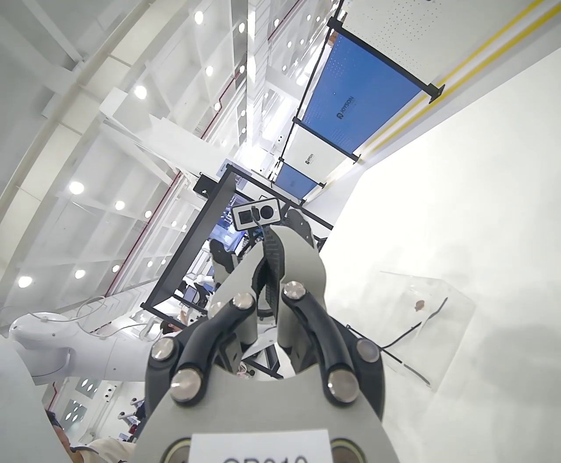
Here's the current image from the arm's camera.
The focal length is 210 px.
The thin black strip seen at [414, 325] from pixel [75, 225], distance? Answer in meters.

3.95

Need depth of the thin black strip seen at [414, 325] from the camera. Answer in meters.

0.23

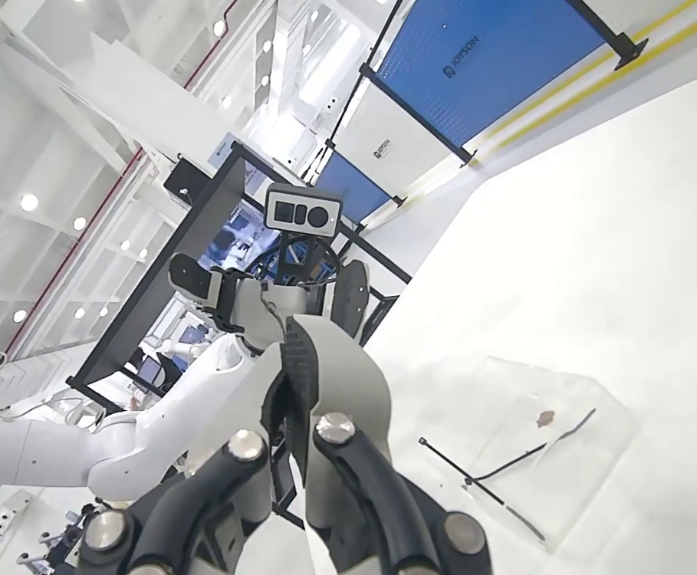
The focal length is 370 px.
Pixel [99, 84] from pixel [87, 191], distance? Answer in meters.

1.71

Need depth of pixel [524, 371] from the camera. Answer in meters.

0.32

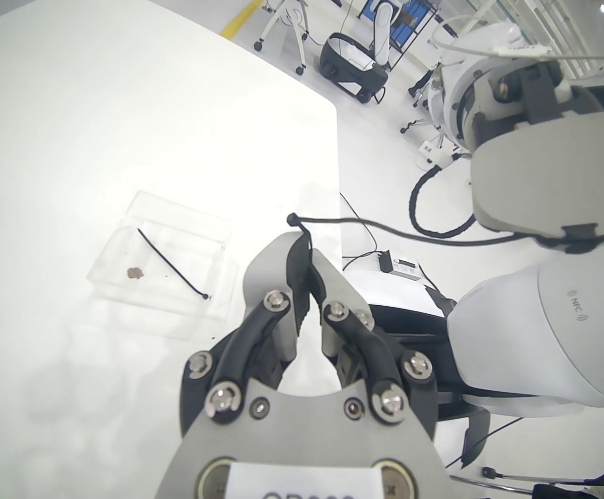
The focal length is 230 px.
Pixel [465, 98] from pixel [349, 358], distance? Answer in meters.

0.21

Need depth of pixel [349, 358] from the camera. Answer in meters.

0.08

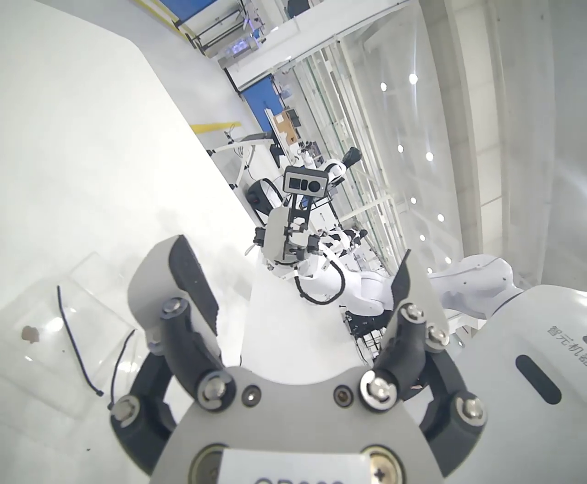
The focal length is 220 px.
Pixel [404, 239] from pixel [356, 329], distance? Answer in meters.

2.92

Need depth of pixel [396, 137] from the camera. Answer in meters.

5.10

